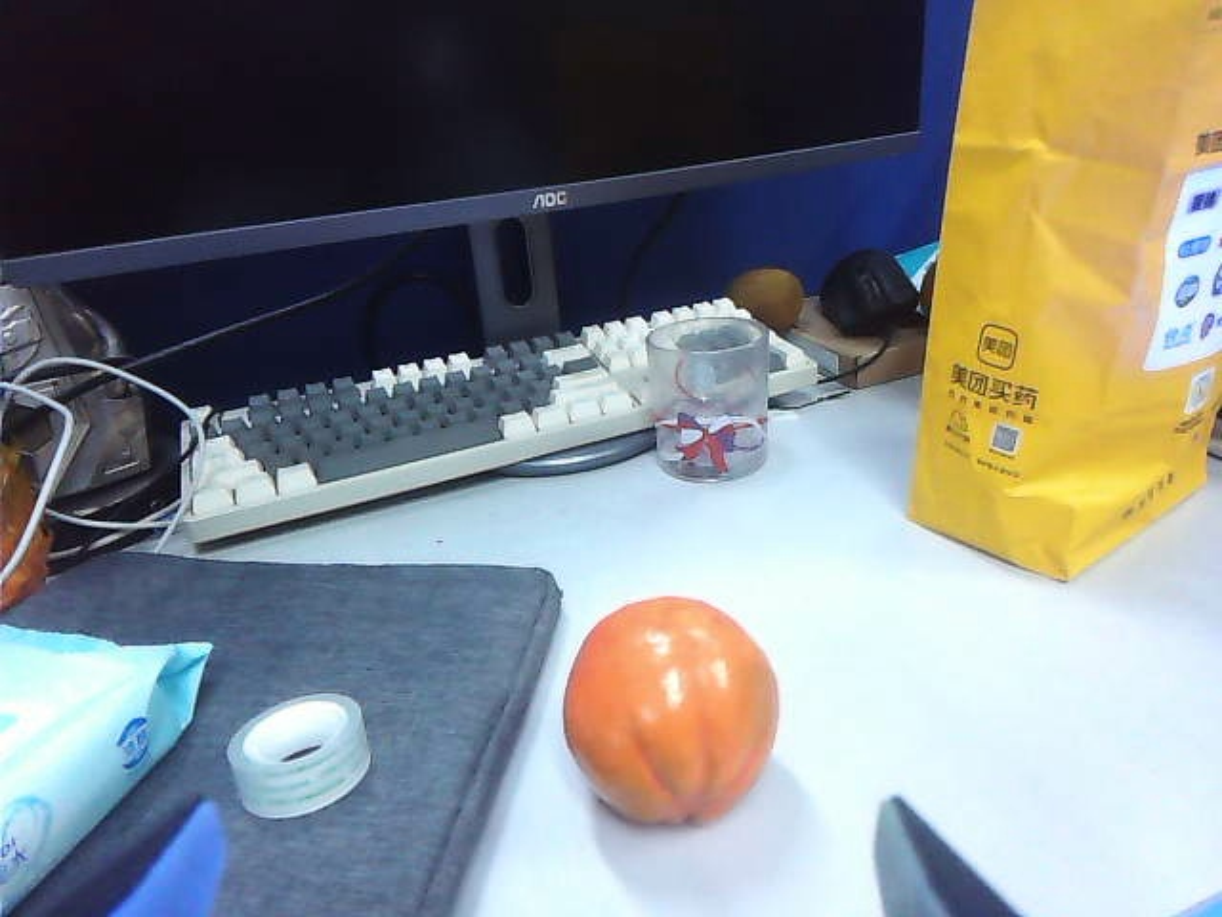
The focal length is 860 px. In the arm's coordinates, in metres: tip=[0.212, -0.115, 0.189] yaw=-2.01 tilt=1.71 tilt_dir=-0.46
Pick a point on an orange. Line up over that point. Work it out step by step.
Orange: at (669, 709)
Going straight down, the gripper lands: below the image
Gap right in the image ≈ 0.007 m
Gap up in the image ≈ 0.156 m
Image right, in the arm's axes = (cos(yaw), sin(yaw)) = (cos(-2.01), sin(-2.01)) = (-0.425, -0.905)
Image up, in the arm's axes = (-sin(yaw), cos(yaw)) = (0.905, -0.425)
Move = gap right × image right + gap up × image up = 0.007 × (-0.425, -0.905) + 0.156 × (0.905, -0.425) = (0.138, -0.073) m
Target = tip + move = (0.212, -0.115) + (0.138, -0.073) = (0.350, -0.188) m
Distance to move = √(0.138² + (-0.073)²) = 0.156 m
Lined up before moving (within 0.02 m)? 0.156 ≥ 0.02, so no
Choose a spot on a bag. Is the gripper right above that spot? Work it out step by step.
Bag: at (1089, 287)
Going straight down, the gripper lands: below the image
Gap right in the image ≈ 0.204 m
Gap up in the image ≈ 0.301 m
Image right, in the arm's axes = (cos(yaw), sin(yaw)) = (cos(-2.01), sin(-2.01)) = (-0.425, -0.905)
Image up, in the arm's axes = (-sin(yaw), cos(yaw)) = (0.905, -0.425)
Move = gap right × image right + gap up × image up = 0.204 × (-0.425, -0.905) + 0.301 × (0.905, -0.425) = (0.186, -0.313) m
Target = tip + move = (0.212, -0.115) + (0.186, -0.313) = (0.398, -0.428) m
Distance to move = √(0.186² + (-0.313)²) = 0.364 m
Lined up (within 0.02 m)? 0.364 ≥ 0.02, so no
